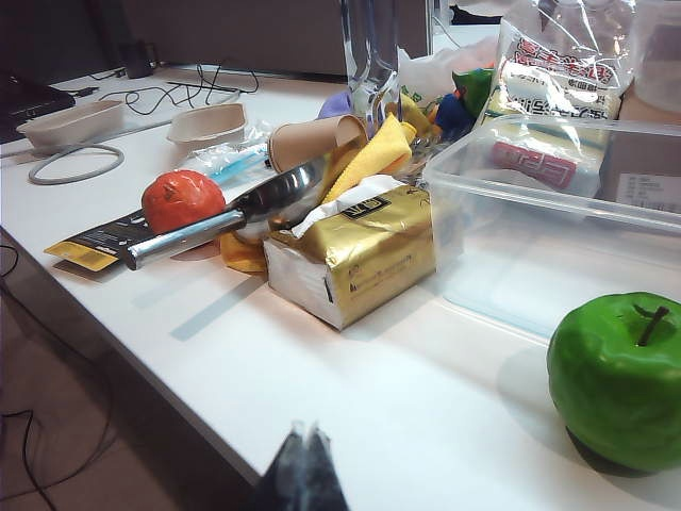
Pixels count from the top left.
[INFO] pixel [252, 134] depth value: 0.677 meters
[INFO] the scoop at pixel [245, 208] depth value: 0.409 meters
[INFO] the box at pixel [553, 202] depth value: 0.265 meters
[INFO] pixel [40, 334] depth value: 1.737 meters
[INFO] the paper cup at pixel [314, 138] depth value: 0.526 meters
